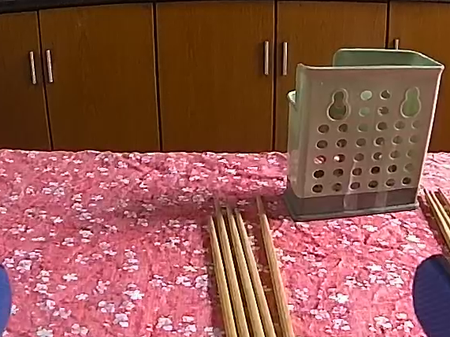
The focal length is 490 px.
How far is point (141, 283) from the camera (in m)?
0.35
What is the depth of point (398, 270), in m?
0.35
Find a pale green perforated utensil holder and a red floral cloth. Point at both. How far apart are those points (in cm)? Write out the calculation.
Pale green perforated utensil holder: at (363, 135), depth ~ 41.1 cm
Red floral cloth: at (76, 293), depth ~ 33.4 cm
Offset in the image plane ~ 26.0 cm
Depth offset = 41.1 - 33.4 = 7.7 cm
Straight-line distance = sqrt(offset in the image plane**2 + depth offset**2) = sqrt(26.0**2 + 7.7**2) = 27.1 cm
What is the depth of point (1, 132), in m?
1.61
